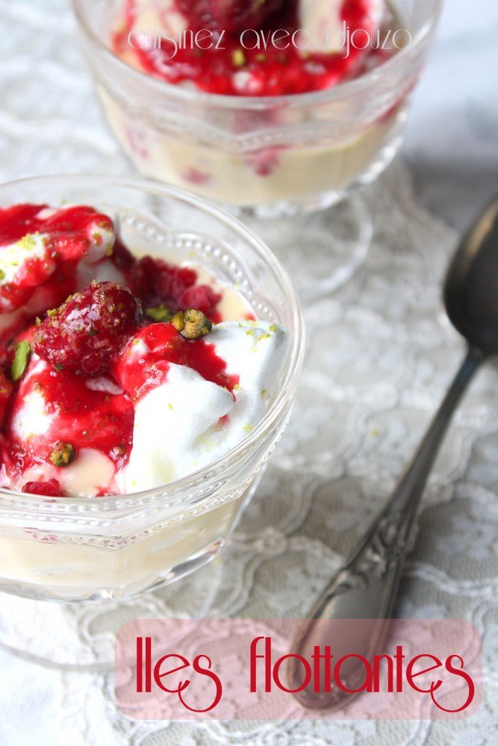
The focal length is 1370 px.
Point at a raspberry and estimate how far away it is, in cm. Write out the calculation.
Location: (89, 329)
Edges: (44, 359), (135, 298)
Span in the image = sqrt((135 - 44)^2 + (359 - 298)^2) = 110 px
Physical span ≈ 2.3 cm
Depth = focal length * physical span / span in the image = 1370 * 2.3 / 110 = 28.6 cm
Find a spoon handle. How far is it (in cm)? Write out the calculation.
Location: (379, 552)
Edges: (304, 704), (478, 352)
Span in the image = sqrt((478 - 304)^2 + (704 - 352)^2) = 393 px
Physical span ≈ 9.8 cm
Depth = focal length * physical span / span in the image = 1370 * 9.8 / 393 = 34.2 cm
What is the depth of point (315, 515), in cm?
36.5
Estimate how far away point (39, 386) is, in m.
0.286
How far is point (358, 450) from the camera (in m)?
0.381
